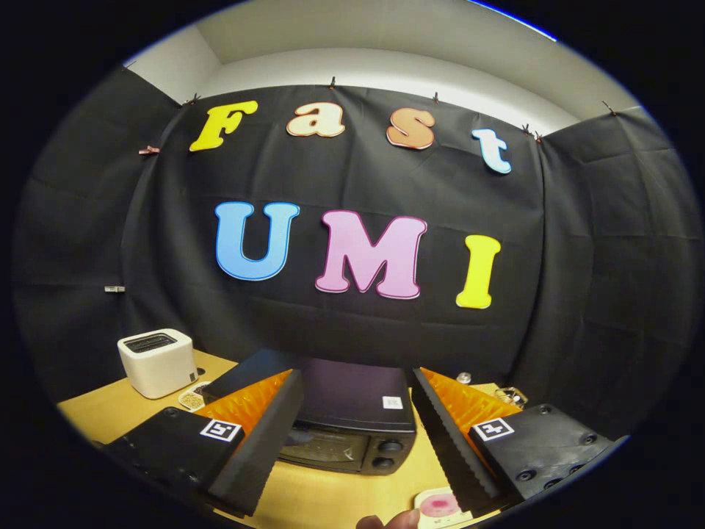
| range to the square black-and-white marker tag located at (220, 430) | 6 centimetres |
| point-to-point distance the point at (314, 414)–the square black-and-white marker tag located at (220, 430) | 27 centimetres |
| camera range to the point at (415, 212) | 81 centimetres |
